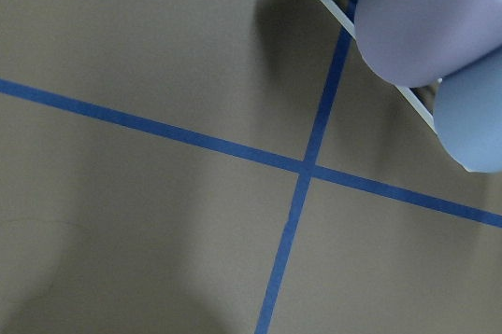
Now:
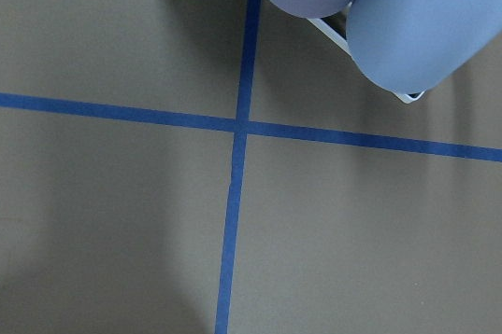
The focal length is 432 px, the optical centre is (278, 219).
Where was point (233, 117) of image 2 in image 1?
[300, 159]
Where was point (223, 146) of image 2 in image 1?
[286, 184]
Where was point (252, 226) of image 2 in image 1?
[301, 265]
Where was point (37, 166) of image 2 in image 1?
[103, 176]
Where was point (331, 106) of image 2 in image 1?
[396, 163]
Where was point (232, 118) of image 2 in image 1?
[299, 160]
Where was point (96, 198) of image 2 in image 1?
[155, 215]
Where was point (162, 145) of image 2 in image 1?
[228, 174]
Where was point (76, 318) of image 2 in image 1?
[115, 328]
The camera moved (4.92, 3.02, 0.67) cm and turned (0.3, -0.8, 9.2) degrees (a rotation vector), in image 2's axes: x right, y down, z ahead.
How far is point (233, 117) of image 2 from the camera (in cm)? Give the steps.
Match in image 1: (300, 159)
Lens distortion: small
Without the rotation = (300, 159) rotated by (-0.3, 0.8, -9.2) degrees = (296, 158)
Shift in x = 296 - 233 = 63 px
Pixels from centre = 296 - 278 = 18 px
Depth = (focal length * move right - pixels from centre * move ahead) / shift = (432 * 4.92 - 18 * 0.67) / 63 = (2125.44 - 12.06) / 63 = 2113.38 / 63 = 33.5 cm
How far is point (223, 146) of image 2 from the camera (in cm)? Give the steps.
Match in image 1: (286, 184)
Lens distortion: small
Without the rotation = (286, 184) rotated by (-0.3, 0.8, -9.2) degrees = (286, 185)
Shift in x = 286 - 223 = 63 px
Pixels from centre = 286 - 278 = 8 px
Depth = (focal length * move right - pixels from centre * move ahead) / shift = (432 * 4.92 - 8 * 0.67) / 63 = (2125.44 - 5.36) / 63 = 2120.08 / 63 = 33.7 cm
